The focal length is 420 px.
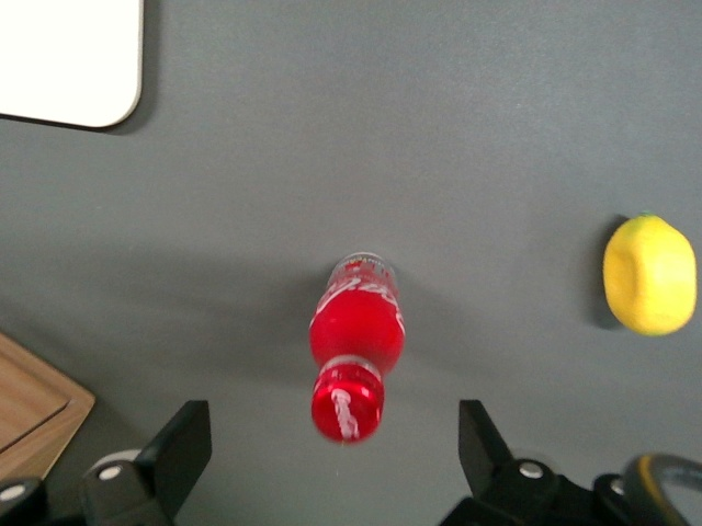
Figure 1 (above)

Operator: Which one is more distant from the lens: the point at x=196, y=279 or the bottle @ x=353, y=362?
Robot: The point at x=196, y=279.
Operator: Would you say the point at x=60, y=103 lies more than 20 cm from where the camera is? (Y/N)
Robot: Y.
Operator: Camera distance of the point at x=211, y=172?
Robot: 31.7 cm.
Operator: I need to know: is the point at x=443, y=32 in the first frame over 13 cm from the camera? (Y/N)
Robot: Y.
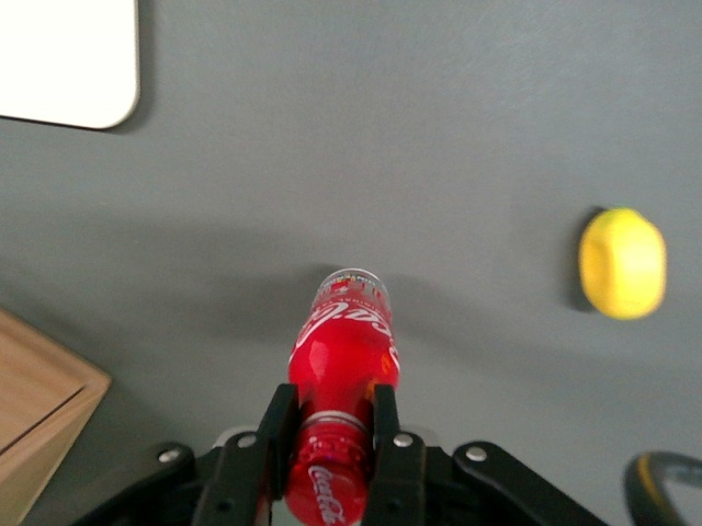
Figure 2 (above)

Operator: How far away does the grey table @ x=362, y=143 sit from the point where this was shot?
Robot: 32.3 cm.
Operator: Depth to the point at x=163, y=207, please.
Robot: 34.4 cm.
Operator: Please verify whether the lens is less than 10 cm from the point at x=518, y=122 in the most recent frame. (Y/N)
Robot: N.
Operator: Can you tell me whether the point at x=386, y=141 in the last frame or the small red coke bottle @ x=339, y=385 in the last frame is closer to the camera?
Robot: The small red coke bottle @ x=339, y=385 in the last frame.
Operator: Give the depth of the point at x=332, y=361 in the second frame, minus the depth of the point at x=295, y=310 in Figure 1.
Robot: -17.2 cm.
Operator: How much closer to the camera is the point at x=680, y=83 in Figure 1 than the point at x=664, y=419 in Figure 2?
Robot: 9.2 cm.
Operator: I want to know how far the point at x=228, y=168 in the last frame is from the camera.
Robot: 33.3 cm.
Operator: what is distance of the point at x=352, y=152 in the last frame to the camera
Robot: 32.5 cm.
